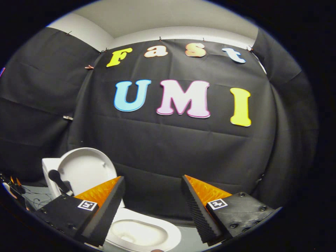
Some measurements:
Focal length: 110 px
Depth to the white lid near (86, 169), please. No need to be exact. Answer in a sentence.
The range from the camera to the white lid near (86, 169) is 33 centimetres.
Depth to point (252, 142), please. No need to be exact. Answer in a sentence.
The range from the camera to point (252, 142) is 61 centimetres.
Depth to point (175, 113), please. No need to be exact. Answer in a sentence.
The range from the camera to point (175, 113) is 76 centimetres.
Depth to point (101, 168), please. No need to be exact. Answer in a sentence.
The range from the camera to point (101, 168) is 42 centimetres.
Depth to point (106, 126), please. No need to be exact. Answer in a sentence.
The range from the camera to point (106, 126) is 87 centimetres.
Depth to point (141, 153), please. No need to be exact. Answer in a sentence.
The range from the camera to point (141, 153) is 74 centimetres.
